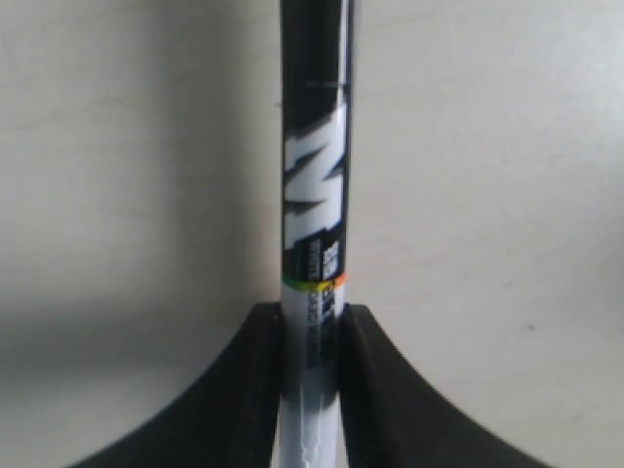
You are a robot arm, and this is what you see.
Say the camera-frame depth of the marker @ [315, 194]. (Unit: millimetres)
88 mm, roughly.
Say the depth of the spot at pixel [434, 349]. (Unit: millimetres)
143 mm, roughly.
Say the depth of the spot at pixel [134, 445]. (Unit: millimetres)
62 mm, roughly.
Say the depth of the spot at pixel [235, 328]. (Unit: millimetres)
125 mm, roughly.
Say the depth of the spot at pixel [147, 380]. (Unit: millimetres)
125 mm, roughly.
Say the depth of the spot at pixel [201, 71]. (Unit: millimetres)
100 mm, roughly.
